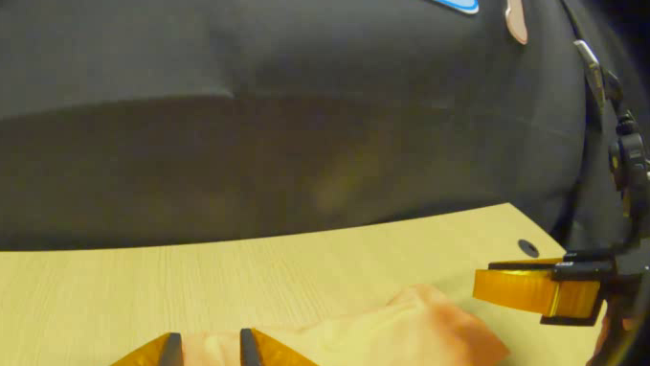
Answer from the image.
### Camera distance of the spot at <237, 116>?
Approx. 293 mm

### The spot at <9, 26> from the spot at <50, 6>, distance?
Approx. 50 mm

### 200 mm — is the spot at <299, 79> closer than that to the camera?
No

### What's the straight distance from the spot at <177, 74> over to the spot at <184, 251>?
Approx. 217 mm

